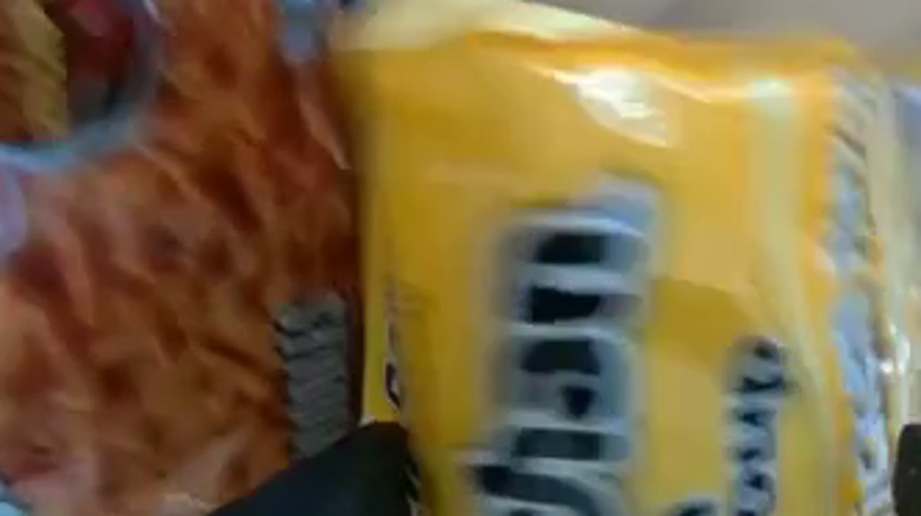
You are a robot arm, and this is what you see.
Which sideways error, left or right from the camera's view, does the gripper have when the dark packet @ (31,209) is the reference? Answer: right
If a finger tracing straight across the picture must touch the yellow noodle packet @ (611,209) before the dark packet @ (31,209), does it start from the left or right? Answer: right
